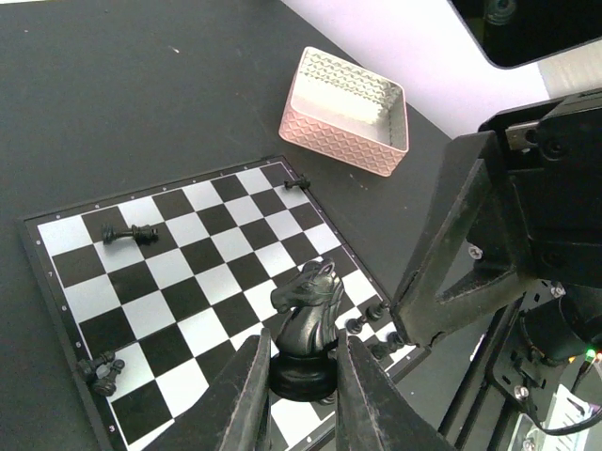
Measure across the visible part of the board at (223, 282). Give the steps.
Real span ≈ 27.1 cm
Edge pixels: (62, 342), (342, 238)
Span in the image = √((342 − 62)² + (342 − 238)²) = 299 px
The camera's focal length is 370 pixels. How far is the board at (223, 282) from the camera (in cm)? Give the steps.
Distance = focal length × real span / span in the image = 370 × 27.1 / 299 = 33.5 cm
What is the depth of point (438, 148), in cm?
62.0
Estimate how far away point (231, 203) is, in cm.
38.4
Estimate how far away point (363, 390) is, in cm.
6.4
